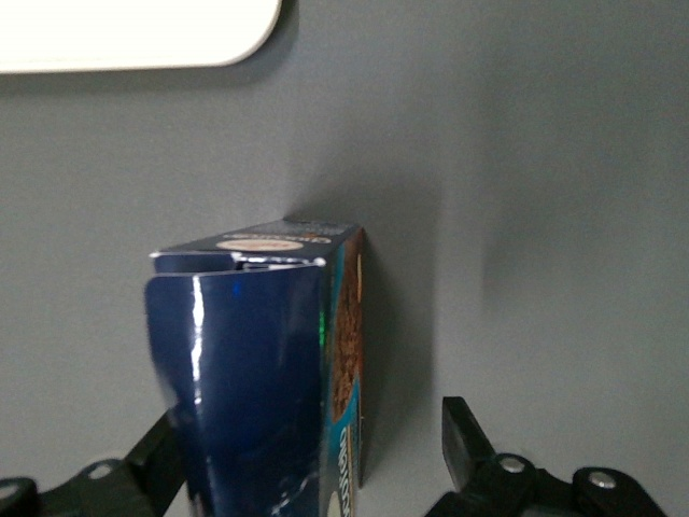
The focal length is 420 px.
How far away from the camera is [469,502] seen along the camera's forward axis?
0.083 metres

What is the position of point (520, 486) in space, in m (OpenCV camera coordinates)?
(0.039, 0.050, 0.094)

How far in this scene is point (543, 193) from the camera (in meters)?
0.208

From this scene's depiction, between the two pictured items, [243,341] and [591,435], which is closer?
[243,341]

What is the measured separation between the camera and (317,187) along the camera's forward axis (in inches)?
8.46

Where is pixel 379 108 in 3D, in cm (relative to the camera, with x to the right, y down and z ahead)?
(1.6, -7.7, 20.7)

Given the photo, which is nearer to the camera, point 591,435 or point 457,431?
point 457,431

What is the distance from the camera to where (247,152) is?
0.215 m

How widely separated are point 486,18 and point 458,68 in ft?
0.085

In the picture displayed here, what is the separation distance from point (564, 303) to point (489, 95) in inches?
4.40

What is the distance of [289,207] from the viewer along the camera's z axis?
217 mm

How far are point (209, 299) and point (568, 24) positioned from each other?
0.210 metres

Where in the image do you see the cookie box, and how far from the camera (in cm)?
(252,376), 9.5 cm

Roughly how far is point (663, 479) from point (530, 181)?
6.96 inches

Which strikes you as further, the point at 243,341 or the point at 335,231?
the point at 335,231

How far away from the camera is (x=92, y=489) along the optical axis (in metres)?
0.098

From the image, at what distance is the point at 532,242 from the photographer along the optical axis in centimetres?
21.1

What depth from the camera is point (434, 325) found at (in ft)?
0.719

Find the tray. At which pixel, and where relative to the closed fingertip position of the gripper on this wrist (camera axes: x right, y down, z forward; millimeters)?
(129, 31), offset (-95, -167, 40)
